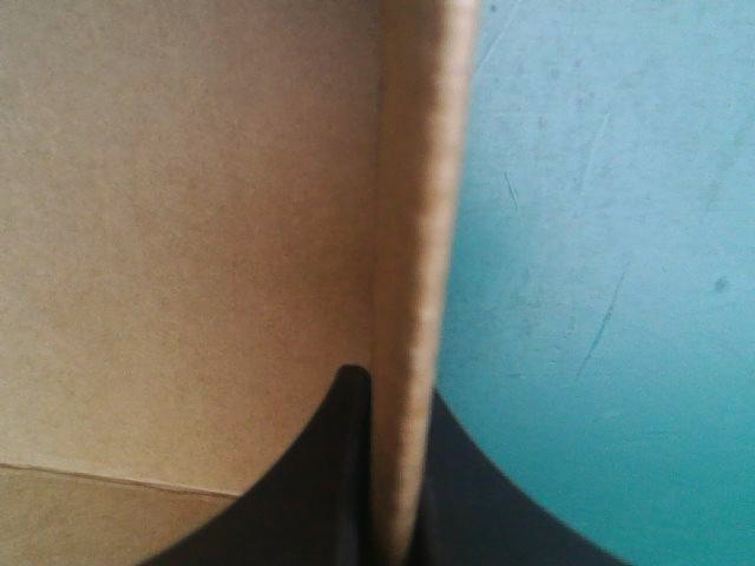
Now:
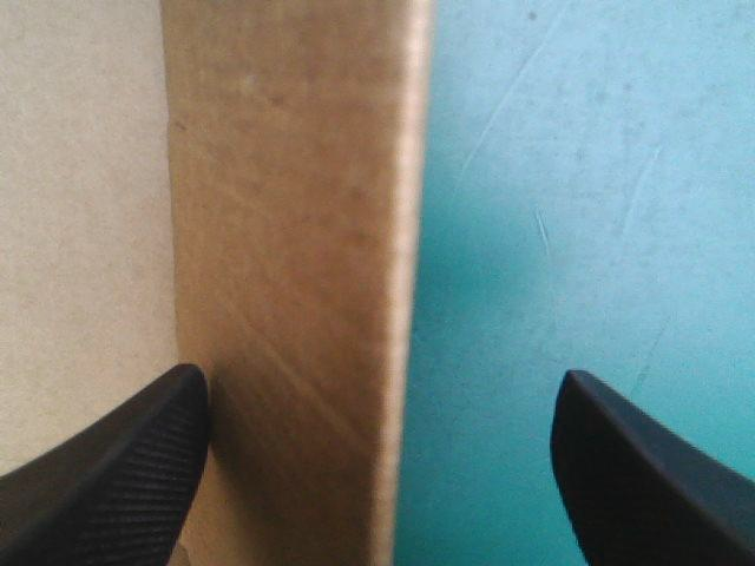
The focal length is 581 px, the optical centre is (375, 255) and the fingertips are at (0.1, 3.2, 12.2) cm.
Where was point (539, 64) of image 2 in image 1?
[501, 48]
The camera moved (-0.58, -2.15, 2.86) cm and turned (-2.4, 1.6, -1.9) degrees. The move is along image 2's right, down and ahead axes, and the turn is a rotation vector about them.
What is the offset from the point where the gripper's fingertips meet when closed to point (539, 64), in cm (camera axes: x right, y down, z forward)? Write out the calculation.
Same point in image 1: (501, 48)
Lens distortion: small
With the camera's turn undone = (501, 48) rotated by (2.4, -1.6, 1.9) degrees = (493, 26)
Shift in x = 493 - 539 = -46 px
Pixels from centre = 493 - 375 = 118 px
Depth = (focal length * move right - pixels from centre * move ahead) / shift = (581 * (-0.58) - 118 * 2.86) / (-46) = (-336.98 - 337.48) / (-46) = -674.46 / (-46) = 14.7 cm
Right of the camera = (x - centre x) * depth / focal length = (539 - 375) * 14.7 / 581 = 4.1 cm
Down from the camera = (y - centre y) * depth / focal length = (64 - 255) * 14.7 / 581 = -4.8 cm
From the fingertips = (right, down, depth) - fingertips = (4.1, -4.8, 14.7) - (0.1, 3.2, 12.2) = (4.0, -8.0, 2.5) cm
Between the fingers? no
